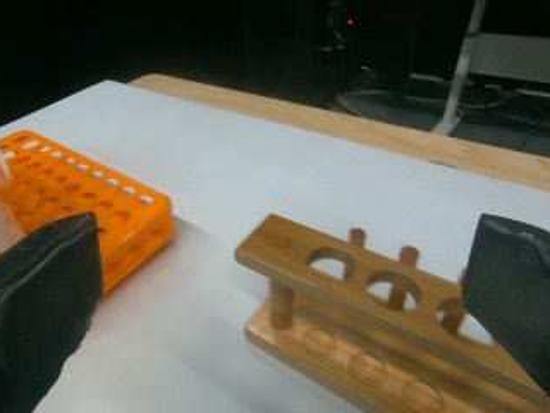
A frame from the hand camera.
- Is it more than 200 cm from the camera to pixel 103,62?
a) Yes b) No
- b
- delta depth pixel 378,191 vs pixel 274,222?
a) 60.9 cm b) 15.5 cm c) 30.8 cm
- b
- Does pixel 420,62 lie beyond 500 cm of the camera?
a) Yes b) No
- b
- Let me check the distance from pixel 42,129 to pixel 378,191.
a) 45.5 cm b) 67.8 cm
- a
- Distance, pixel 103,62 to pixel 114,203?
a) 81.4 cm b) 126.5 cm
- b
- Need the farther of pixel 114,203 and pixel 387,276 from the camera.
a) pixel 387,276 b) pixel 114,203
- b
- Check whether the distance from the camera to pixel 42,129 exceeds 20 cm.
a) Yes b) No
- a
